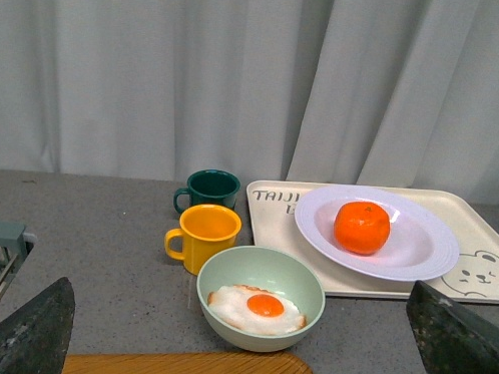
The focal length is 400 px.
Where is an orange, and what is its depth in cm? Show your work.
Position in the image: (362, 227)
Edges: (334, 228), (390, 228)
Apparent size = 390 - 334 = 56 px
Actual size: about 7.4 cm
Distance from the camera = focal length * actual size / apparent size = 400 * 7.4 / 56 = 52.9 cm
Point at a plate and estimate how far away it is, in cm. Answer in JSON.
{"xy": [417, 255], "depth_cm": 57.7}
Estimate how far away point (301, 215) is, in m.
0.604
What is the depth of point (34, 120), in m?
0.688
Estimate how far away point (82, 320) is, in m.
0.448
